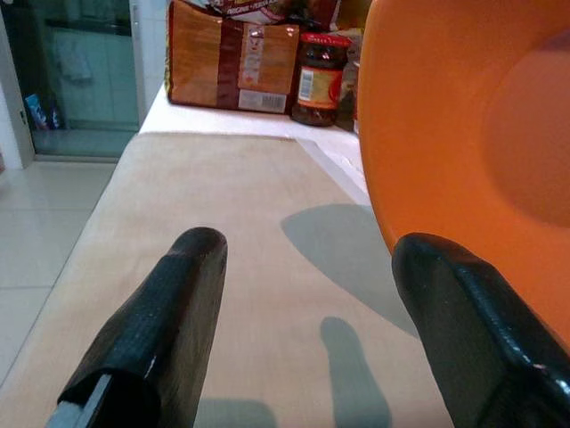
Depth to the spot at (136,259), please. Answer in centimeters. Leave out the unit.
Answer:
19
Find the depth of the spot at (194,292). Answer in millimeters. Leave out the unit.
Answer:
69
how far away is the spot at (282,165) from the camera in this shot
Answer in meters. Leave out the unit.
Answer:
0.34
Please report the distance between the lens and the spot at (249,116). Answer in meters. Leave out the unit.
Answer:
0.49
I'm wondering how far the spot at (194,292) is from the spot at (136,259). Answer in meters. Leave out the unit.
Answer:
0.14
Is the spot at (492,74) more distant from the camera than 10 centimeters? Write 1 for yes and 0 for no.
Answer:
1
